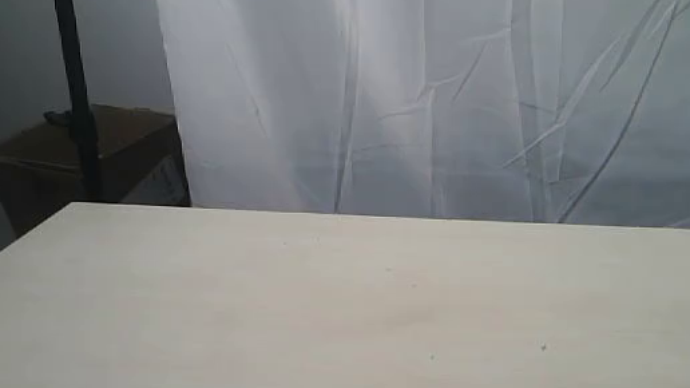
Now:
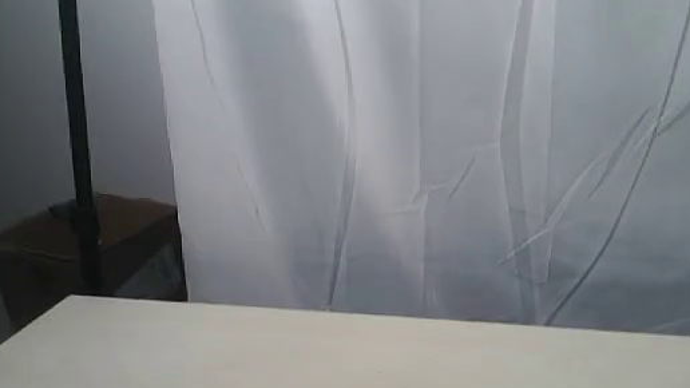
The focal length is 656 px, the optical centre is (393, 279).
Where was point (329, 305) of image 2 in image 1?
[335, 210]
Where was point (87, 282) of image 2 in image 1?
[89, 190]
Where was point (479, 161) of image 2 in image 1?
[487, 52]
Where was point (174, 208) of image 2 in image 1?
[173, 116]
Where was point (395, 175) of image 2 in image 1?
[399, 71]
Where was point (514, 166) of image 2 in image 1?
[524, 56]
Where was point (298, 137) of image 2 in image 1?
[297, 31]
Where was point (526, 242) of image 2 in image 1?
[537, 140]
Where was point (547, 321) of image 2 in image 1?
[559, 220]
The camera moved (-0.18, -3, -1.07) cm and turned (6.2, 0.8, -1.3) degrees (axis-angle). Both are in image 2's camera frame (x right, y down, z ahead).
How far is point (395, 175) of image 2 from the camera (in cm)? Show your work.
Same point in image 1: (399, 71)
Lens distortion: small
With the camera's turn undone = (399, 71) rotated by (-6.2, -0.8, 1.3) degrees = (394, 147)
Disparity in y = 147 - 175 = -28 px
Pixels from centre = 147 - 279 = -132 px
Depth = (focal length × move down - pixels from centre × move ahead) / disparity = (656 × (-3) - (-132) × (-1.07)) / (-28) = (-1968 - 141.24) / (-28) = -2109.24 / (-28) = 75.3 cm
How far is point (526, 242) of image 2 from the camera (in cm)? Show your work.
Same point in image 1: (537, 140)
Lens distortion: small
With the camera's turn undone = (537, 140) rotated by (-6.2, -0.8, 1.3) degrees = (527, 216)
Disparity in y = 216 - 242 = -26 px
Pixels from centre = 216 - 279 = -63 px
Depth = (focal length × move down - pixels from centre × move ahead) / disparity = (656 × (-3) - (-63) × (-1.07)) / (-26) = (-1968 - 67.41) / (-26) = -2035.41 / (-26) = 78.3 cm
